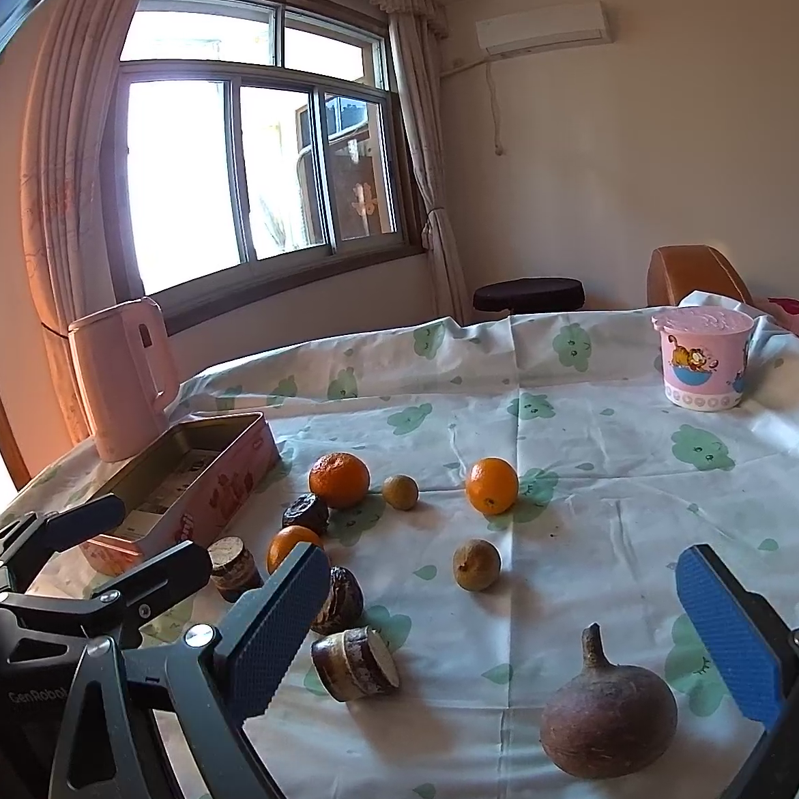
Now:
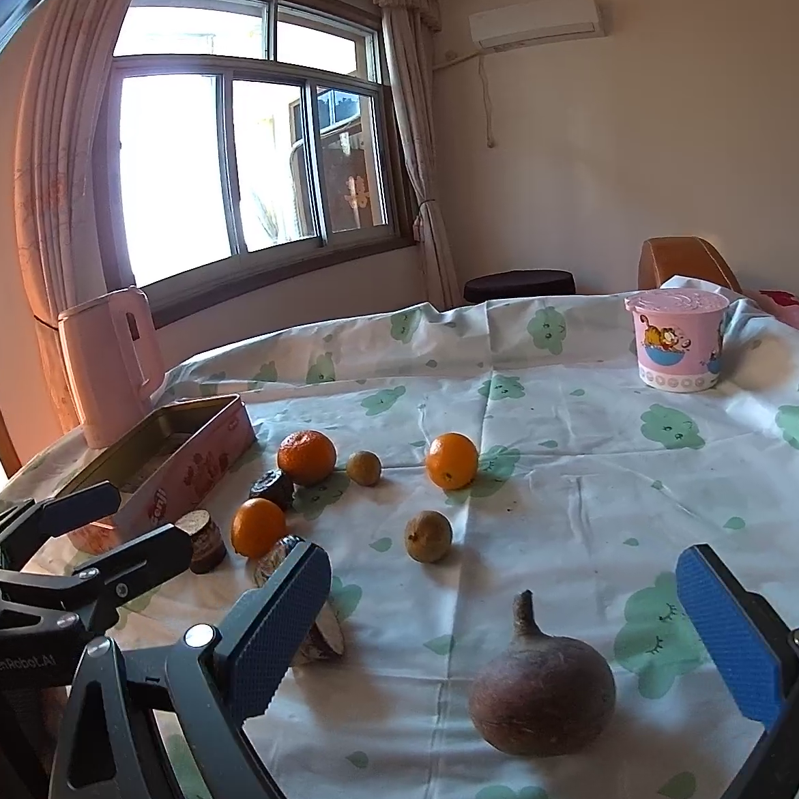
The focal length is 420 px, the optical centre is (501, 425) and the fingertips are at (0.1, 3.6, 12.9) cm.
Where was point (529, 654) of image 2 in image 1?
[602, 685]
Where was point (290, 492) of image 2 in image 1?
[324, 517]
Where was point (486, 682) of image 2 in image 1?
[563, 714]
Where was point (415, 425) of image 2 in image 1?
[447, 446]
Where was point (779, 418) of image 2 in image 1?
out of view
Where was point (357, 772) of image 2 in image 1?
out of view
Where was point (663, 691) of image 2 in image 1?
[712, 709]
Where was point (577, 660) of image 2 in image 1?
[647, 688]
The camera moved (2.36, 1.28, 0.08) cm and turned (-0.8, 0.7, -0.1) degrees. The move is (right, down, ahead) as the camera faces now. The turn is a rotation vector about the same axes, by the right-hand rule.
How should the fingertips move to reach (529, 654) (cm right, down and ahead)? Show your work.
Match in image 1: (602, 685)
Lens distortion: too large to triangulate
Estimated depth ≈ 11.9 cm
Right of the camera ≈ 0.9 cm
Down from the camera ≈ 7.2 cm
Offset = (right, down, depth) - fingertips = (0.9, 7.2, 11.9) - (0.1, 3.6, 12.9) = (0.8, 3.6, -1.0) cm
Is that point where the fingertips would close? no
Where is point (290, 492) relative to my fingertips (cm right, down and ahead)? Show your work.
Match in image 1: (324, 517)
Lens distortion: too large to triangulate
Estimated depth ≈ 26.7 cm
Right of the camera ≈ -14.9 cm
Down from the camera ≈ 4.7 cm
Offset = (right, down, depth) - fingertips = (-14.9, 4.7, 26.7) - (0.1, 3.6, 12.9) = (-15.0, 1.1, 13.8) cm
Is that point where the fingertips would close? no
